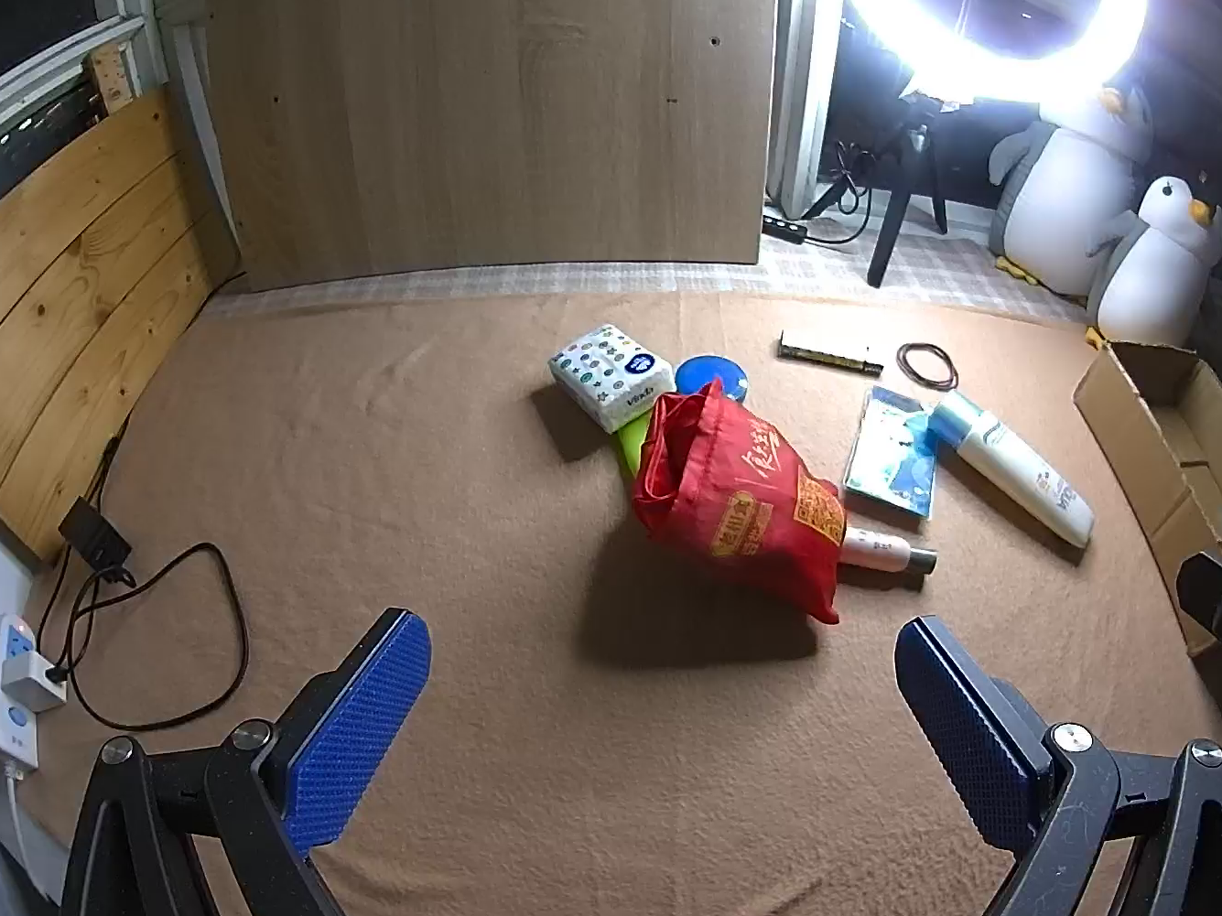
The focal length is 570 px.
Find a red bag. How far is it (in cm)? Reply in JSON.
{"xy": [724, 487], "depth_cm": 26.7}
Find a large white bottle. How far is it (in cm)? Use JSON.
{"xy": [989, 446], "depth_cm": 33.3}
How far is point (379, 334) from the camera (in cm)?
44.0
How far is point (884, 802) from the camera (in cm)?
22.2
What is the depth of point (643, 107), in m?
0.42
